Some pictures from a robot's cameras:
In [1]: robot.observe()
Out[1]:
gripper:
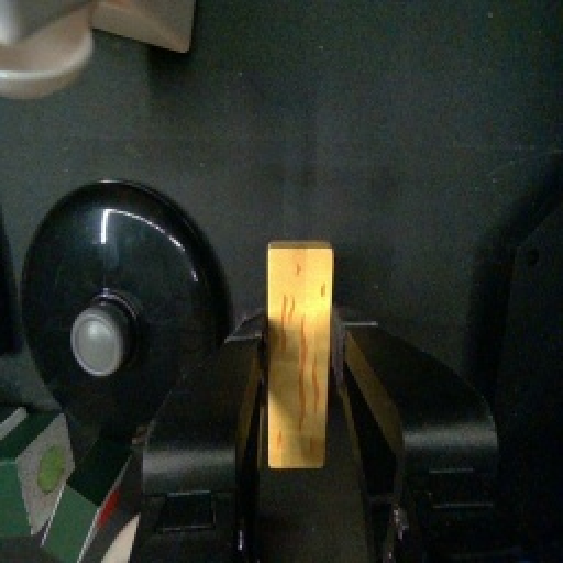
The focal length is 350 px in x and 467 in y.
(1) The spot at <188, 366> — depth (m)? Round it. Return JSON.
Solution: {"result_m": 0.19}
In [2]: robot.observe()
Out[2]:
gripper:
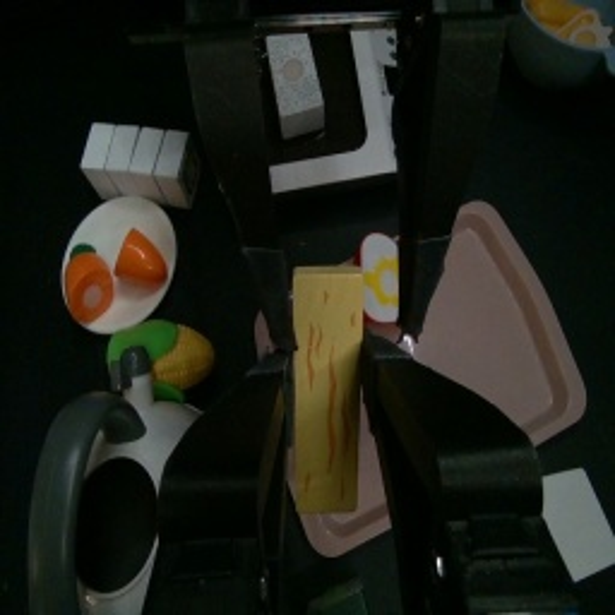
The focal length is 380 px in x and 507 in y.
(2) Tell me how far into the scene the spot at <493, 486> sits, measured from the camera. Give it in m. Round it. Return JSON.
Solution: {"result_m": 0.07}
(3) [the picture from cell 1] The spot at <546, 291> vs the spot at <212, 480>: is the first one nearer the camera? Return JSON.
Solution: {"result": false}
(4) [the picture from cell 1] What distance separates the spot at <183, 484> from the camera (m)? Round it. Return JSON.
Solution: {"result_m": 0.07}
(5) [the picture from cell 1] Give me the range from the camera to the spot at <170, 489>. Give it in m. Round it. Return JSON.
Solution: {"result_m": 0.07}
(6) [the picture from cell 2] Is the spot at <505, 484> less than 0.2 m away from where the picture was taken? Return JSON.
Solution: {"result": true}
